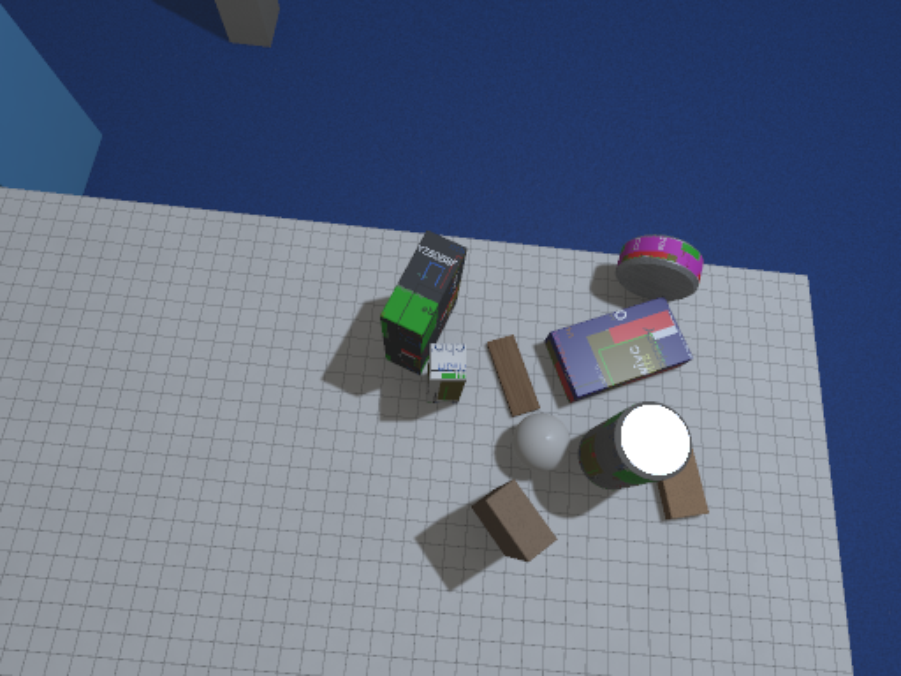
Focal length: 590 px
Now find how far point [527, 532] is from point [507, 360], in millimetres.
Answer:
208
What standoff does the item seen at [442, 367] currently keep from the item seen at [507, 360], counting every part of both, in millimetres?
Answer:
40
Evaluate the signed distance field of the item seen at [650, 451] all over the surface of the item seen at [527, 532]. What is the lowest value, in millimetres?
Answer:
83
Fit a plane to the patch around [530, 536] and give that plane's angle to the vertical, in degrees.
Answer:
90
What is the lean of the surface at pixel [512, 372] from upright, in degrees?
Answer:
90
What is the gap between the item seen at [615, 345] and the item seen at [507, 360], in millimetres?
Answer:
31
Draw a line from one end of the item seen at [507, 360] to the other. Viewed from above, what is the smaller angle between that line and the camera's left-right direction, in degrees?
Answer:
72
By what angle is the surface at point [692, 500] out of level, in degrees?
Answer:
0
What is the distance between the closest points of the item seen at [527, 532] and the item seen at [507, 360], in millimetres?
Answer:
75
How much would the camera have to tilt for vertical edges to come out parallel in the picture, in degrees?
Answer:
71
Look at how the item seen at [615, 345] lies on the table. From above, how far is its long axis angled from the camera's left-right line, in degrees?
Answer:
19
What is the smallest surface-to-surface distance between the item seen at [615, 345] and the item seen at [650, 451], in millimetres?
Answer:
31
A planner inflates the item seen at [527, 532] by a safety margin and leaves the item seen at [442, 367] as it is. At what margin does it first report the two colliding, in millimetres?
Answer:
93
